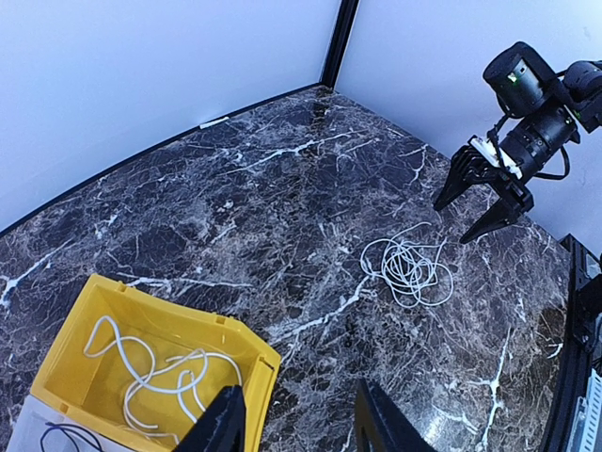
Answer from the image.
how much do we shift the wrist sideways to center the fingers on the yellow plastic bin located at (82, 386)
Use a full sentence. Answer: The side offset from the fingertips to the yellow plastic bin located at (82, 386) works out to 0.196 m left.
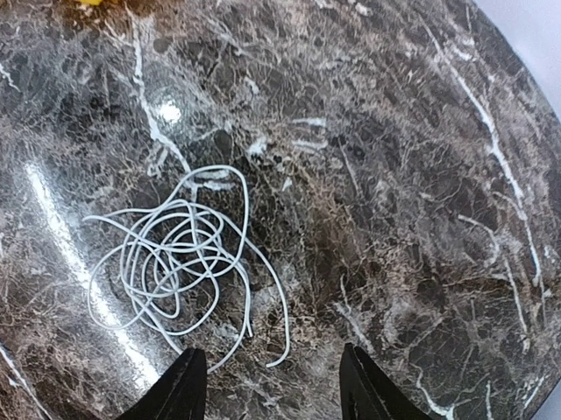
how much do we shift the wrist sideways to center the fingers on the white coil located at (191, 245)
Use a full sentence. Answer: The side offset from the fingertips to the white coil located at (191, 245) works out to 0.051 m left.
